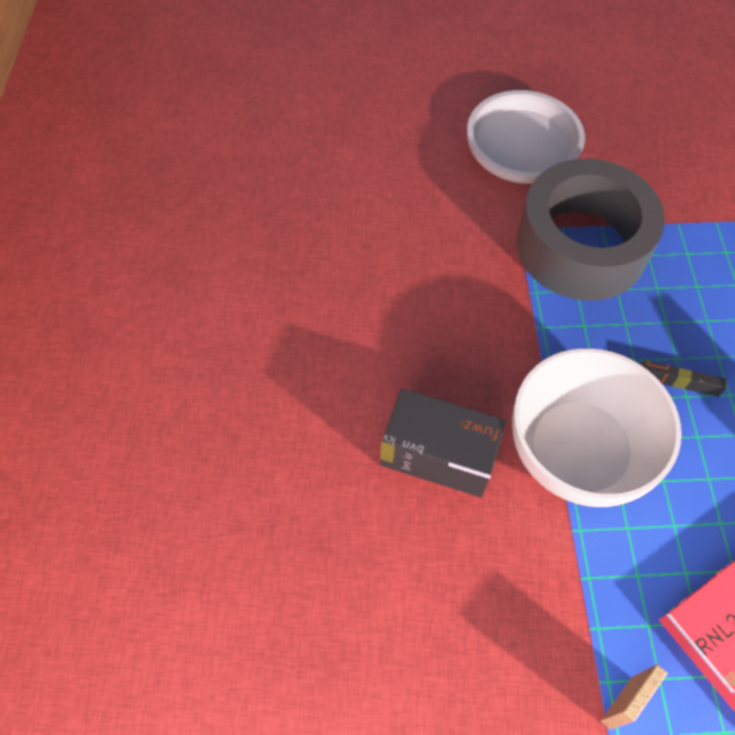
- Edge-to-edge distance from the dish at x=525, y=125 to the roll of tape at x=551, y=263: 12 mm
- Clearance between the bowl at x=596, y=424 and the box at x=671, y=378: 28 mm
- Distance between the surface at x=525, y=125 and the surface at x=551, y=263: 183 mm
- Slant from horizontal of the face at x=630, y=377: 82 deg
